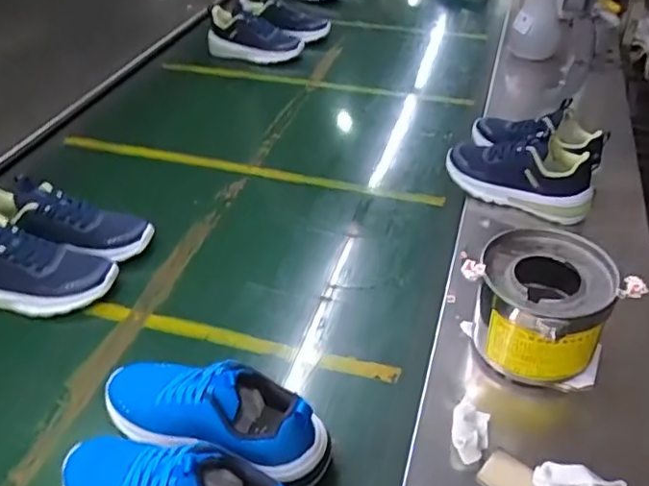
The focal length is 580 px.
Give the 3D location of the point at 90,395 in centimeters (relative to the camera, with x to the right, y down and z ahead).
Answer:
(-26.1, 17.1, 67.6)

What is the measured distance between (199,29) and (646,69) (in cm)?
111.7

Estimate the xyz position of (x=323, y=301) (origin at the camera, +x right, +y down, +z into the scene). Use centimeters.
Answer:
(0.0, 7.6, 76.1)

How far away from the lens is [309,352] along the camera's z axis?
70.2cm

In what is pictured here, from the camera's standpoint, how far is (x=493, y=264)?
24.37 inches

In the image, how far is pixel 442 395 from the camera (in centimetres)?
60.0

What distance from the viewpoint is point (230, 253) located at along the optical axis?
2.758 ft

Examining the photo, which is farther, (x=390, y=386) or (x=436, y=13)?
(x=436, y=13)

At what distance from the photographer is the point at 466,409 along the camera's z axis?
0.58 metres

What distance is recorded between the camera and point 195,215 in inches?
35.45

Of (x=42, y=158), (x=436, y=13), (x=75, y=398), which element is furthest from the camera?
(x=436, y=13)

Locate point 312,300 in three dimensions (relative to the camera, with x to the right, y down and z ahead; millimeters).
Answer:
(-14, 75, 763)

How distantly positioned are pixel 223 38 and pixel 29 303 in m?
0.77

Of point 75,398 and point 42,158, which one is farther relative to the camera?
point 42,158

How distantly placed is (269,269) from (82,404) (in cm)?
28.2

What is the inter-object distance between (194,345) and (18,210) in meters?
0.30

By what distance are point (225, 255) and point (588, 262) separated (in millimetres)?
483

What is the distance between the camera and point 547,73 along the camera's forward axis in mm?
1205

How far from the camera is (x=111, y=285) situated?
0.77 metres

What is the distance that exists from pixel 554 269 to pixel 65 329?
589 mm

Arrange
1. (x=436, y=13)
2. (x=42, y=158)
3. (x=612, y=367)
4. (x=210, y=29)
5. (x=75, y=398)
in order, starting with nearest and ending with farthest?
(x=612, y=367) → (x=75, y=398) → (x=42, y=158) → (x=210, y=29) → (x=436, y=13)

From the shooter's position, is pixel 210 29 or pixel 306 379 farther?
pixel 210 29

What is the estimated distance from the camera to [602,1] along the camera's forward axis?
4.314ft
